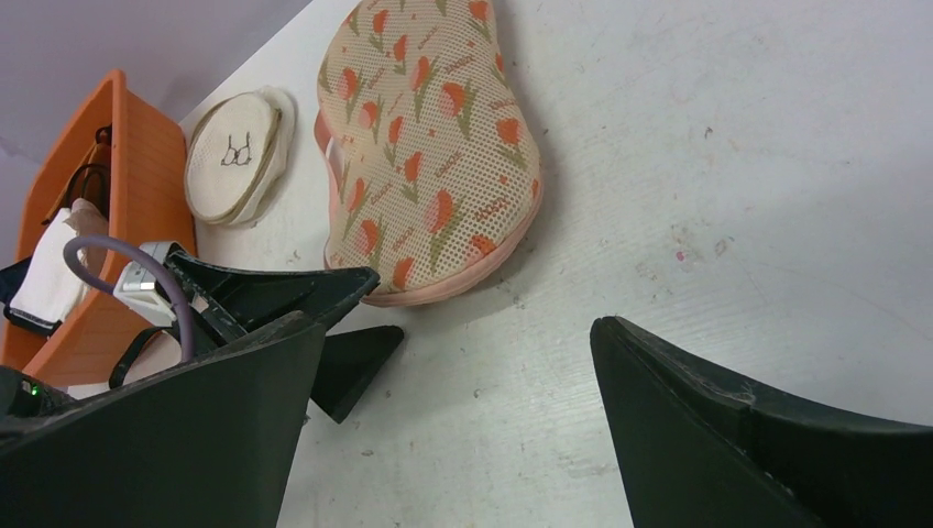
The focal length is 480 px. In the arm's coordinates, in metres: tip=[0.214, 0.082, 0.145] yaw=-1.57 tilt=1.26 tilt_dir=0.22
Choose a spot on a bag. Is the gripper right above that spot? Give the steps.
Bag: pixel (436, 176)
Going straight down, the gripper lands at: (607, 365)
Offset right in the picture ≈ -0.085 m
Offset up in the picture ≈ 0.123 m
Picture right, in the arm's axes = (cos(yaw), sin(yaw)) = (cos(-1.57), sin(-1.57)) = (0.001, -1.000)
Picture up, in the arm's axes = (-sin(yaw), cos(yaw)) = (1.000, 0.001)
Move = offset right × picture right + offset up × picture up = -0.085 × (0.001, -1.000) + 0.123 × (1.000, 0.001) = (0.123, 0.085) m
Target = tip + move = (0.214, 0.082) + (0.123, 0.085) = (0.337, 0.167) m
Length of the move = √(0.123² + 0.085²) = 0.150 m
Lined up (within 0.02 m)? 0.150 ≥ 0.02, so no
